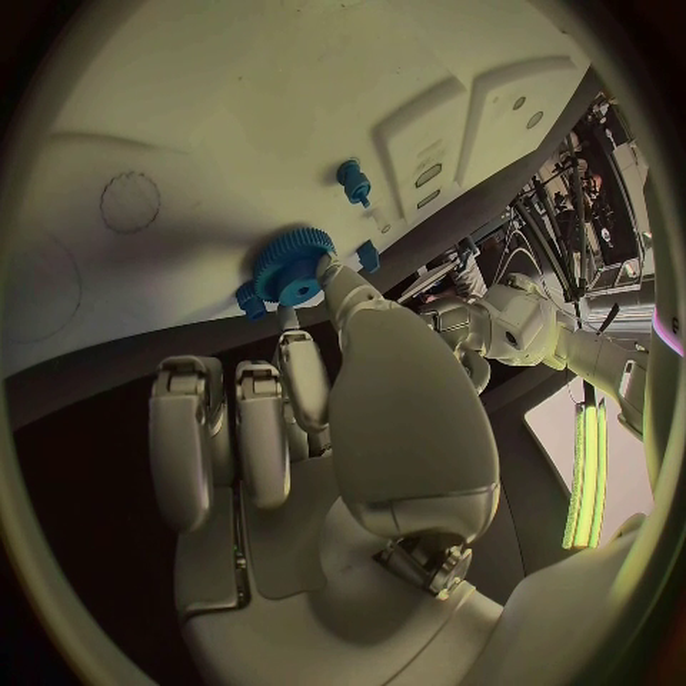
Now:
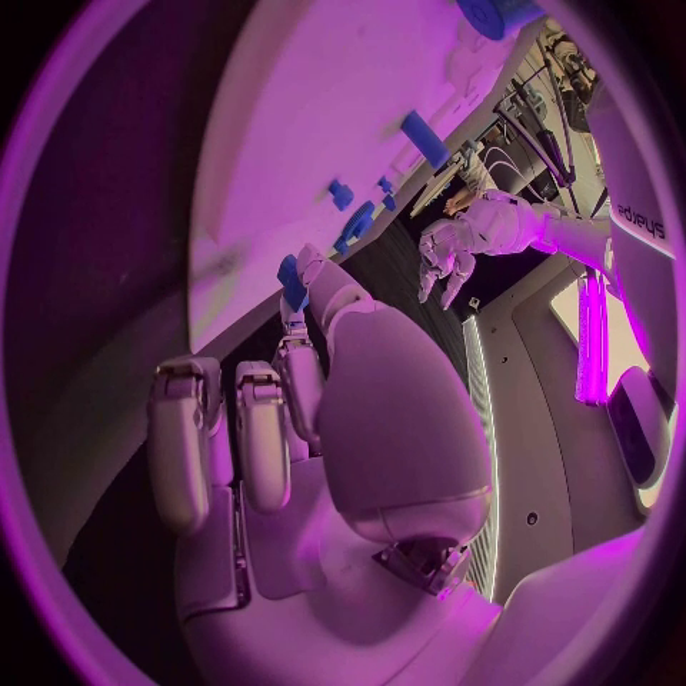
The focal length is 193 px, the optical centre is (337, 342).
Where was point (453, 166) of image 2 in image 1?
[448, 265]
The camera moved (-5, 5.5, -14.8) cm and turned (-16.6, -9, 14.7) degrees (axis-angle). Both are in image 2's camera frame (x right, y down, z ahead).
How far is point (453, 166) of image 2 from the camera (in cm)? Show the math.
Match in image 1: (448, 265)
Lens distortion: too large to triangulate
Depth ≈ 109.5 cm
